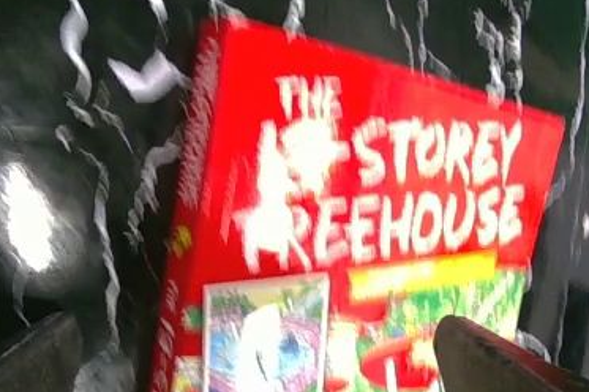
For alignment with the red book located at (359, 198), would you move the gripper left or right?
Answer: Right.
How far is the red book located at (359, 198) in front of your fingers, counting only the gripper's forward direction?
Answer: Roughly 39 mm.
